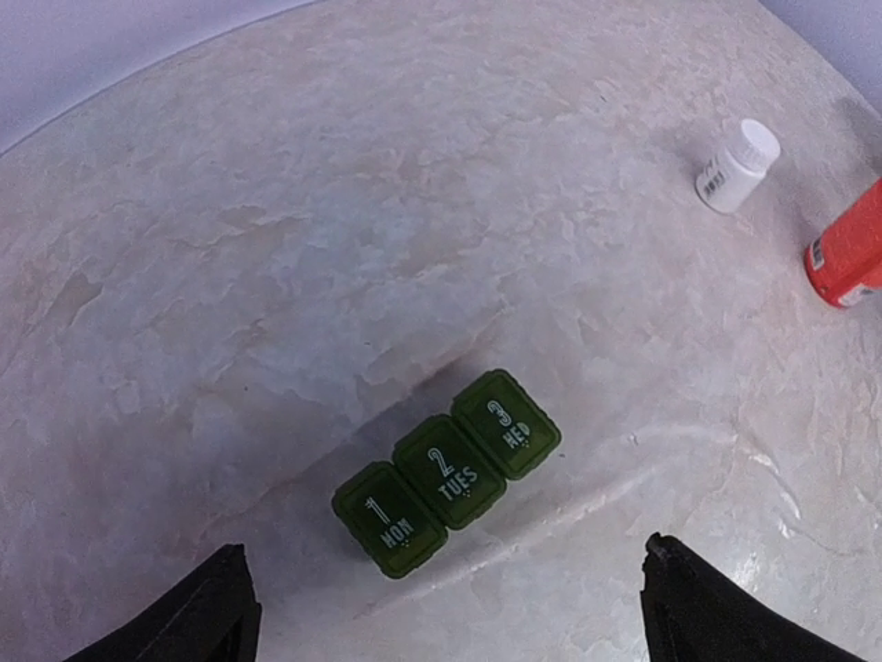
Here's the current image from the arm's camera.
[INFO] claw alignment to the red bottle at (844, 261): 9.6 inches to the right, 1.1 inches up
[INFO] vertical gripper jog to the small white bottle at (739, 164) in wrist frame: 2.8 inches up
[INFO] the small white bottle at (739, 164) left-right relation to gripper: Right
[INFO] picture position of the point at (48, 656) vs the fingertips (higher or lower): Lower
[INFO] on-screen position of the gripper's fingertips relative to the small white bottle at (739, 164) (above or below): Below
